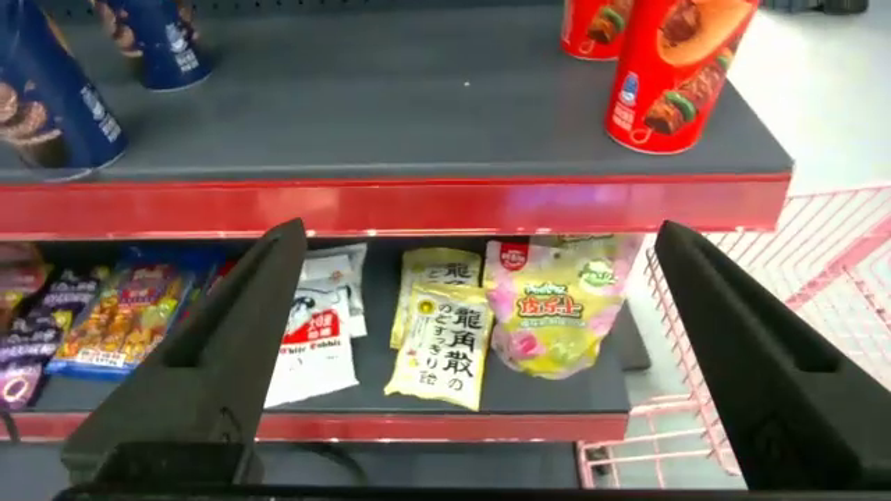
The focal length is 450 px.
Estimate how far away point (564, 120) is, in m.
0.343
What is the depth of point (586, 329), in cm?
60.2
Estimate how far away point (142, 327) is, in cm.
69.7
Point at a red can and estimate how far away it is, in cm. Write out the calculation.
Location: (674, 70)
Endpoints: (624, 44), (722, 87)
Apparent size = sqrt((722 - 624)^2 + (87 - 44)^2) = 107 px
True size ≈ 6.7 cm
Distance = focal length * true size / apparent size = 450 * 6.7 / 107 = 28.2 cm
